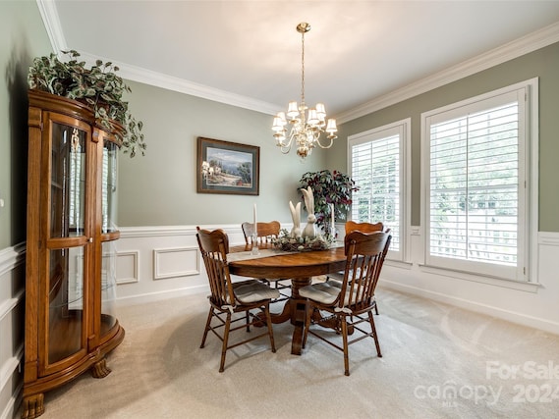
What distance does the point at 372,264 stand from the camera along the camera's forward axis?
195cm

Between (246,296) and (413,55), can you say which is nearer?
(246,296)

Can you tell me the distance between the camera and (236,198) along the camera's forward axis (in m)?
3.98

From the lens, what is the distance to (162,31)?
2.54 metres

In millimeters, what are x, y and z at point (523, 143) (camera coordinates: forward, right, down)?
(2721, 2432, -658)

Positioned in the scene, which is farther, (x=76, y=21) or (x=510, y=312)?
(x=510, y=312)

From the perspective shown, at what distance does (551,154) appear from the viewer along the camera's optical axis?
258 cm

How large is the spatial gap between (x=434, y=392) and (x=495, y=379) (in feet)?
1.69

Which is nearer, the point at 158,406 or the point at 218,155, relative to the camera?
the point at 158,406

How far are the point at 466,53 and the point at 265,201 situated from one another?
3076mm

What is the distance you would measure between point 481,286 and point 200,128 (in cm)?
397

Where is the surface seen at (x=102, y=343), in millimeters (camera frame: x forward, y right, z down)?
(1852, -1255, 954)

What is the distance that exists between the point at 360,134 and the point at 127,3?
3451mm

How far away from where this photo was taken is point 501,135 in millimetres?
2873

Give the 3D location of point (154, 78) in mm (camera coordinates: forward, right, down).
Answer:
(3299, -1571, -1653)

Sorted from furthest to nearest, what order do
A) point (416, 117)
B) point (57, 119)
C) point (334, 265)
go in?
point (416, 117) → point (334, 265) → point (57, 119)

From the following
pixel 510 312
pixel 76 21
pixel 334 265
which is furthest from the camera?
pixel 510 312

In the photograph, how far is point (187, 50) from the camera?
2835 mm

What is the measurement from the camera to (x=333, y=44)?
2747 millimetres

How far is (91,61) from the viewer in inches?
116

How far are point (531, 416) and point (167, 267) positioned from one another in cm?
345

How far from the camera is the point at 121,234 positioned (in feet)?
10.2

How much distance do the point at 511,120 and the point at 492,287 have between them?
178 cm
